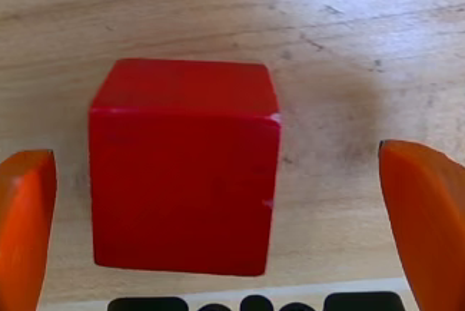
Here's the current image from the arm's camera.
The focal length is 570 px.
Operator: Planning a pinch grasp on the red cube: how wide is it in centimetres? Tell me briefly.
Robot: It's about 3.7 centimetres across.
